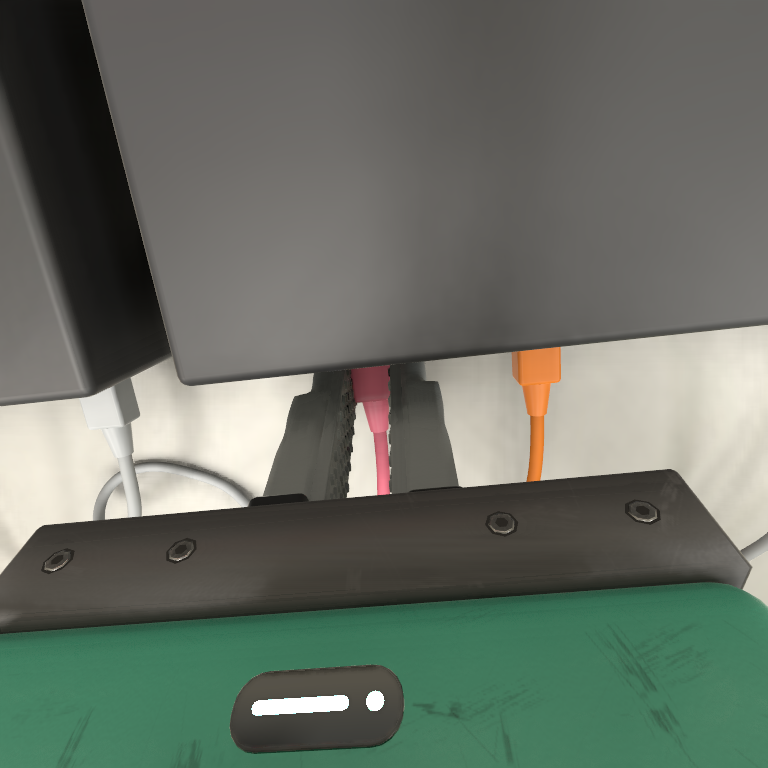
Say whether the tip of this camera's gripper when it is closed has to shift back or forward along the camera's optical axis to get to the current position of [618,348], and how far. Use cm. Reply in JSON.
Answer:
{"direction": "forward", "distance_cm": 3.7}

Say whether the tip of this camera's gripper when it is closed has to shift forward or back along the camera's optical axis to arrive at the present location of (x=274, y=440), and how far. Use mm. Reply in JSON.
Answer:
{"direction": "forward", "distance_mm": 55}

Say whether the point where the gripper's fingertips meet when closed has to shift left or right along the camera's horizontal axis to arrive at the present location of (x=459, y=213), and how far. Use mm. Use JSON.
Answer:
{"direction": "right", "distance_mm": 19}

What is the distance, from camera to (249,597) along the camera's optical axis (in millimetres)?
65

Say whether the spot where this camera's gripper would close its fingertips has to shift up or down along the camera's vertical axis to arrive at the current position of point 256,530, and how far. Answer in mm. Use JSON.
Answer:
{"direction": "down", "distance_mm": 29}

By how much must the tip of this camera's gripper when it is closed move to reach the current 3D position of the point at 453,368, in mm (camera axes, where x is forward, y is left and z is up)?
(42, -35, 1)

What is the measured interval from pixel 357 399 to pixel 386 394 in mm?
10

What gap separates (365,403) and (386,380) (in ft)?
0.039

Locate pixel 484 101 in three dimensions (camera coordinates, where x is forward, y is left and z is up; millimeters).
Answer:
(88, -19, 54)

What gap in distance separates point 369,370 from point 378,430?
2.2cm

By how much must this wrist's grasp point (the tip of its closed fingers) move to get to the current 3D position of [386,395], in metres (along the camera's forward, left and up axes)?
(-0.008, -0.005, -0.009)

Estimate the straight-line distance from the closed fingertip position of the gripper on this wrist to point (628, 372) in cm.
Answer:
11.9

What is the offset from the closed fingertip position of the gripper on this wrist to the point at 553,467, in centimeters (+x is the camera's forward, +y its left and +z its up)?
(5.4, -8.4, -4.5)

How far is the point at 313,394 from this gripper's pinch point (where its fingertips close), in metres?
0.036

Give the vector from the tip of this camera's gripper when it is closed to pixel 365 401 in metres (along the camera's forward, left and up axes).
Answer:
(-0.007, 0.002, -0.012)

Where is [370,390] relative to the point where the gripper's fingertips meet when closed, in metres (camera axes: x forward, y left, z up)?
(-0.008, 0.001, -0.008)

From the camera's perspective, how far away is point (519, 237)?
3.75 inches

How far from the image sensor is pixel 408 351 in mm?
103

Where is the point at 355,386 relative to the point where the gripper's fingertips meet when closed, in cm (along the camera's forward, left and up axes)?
(-0.8, 0.6, -0.6)

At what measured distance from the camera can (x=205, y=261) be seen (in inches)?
3.89
